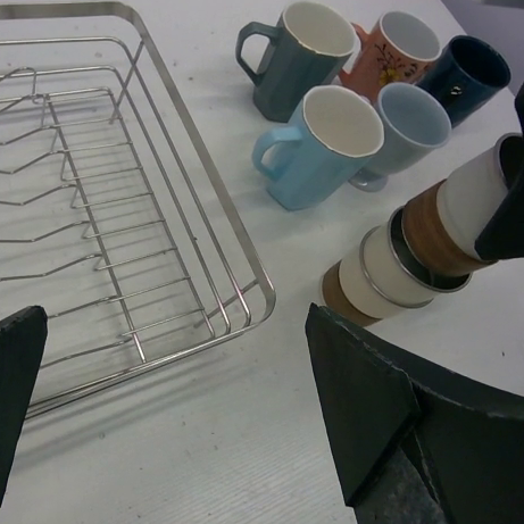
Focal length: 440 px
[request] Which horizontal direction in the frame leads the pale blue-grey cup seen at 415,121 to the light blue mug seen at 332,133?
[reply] left
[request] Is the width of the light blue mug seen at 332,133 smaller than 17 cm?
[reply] yes
